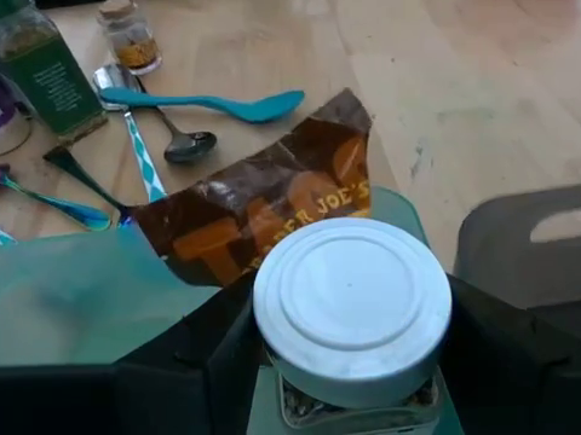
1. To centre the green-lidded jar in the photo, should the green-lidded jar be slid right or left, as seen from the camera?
Right.
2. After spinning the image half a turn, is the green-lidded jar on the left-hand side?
No.
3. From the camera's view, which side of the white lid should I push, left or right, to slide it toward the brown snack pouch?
Right.
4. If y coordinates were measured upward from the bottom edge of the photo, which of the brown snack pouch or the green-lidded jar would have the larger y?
The green-lidded jar.
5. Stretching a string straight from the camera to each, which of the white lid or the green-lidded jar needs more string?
The green-lidded jar.
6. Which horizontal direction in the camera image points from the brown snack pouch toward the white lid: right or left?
Right.
